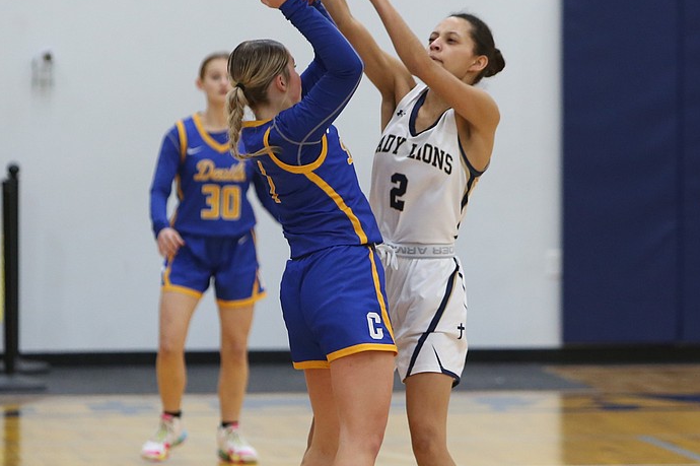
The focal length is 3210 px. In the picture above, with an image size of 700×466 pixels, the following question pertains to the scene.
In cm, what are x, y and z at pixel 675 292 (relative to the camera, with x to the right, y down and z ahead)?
(217, 40, 2140)

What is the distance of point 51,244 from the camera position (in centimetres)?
2051

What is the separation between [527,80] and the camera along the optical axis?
21.2 meters

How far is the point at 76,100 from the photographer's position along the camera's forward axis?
67.0ft

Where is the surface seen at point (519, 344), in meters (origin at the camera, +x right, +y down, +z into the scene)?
(1.14, 0.75, 21.44)

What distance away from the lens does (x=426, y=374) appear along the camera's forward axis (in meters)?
8.47

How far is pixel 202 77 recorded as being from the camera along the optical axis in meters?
13.9

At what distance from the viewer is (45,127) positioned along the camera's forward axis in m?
20.4

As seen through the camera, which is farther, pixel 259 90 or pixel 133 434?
pixel 133 434

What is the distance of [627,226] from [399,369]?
42.1ft

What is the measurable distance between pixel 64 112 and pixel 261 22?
139cm

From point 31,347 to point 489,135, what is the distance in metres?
12.1

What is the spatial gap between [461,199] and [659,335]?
12.6m

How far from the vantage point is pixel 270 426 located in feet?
53.0

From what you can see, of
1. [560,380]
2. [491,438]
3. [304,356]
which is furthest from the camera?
[560,380]

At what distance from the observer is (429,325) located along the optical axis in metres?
8.55

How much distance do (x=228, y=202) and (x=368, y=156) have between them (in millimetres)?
7088

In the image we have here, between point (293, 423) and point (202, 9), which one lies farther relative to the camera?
point (202, 9)

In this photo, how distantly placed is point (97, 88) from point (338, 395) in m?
12.4

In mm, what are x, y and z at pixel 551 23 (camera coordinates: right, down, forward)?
(1332, -1382, 21226)

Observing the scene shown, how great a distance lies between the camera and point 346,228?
27.4 ft

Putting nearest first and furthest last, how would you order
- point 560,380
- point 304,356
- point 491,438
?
point 304,356 → point 491,438 → point 560,380

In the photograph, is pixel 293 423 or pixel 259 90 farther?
pixel 293 423
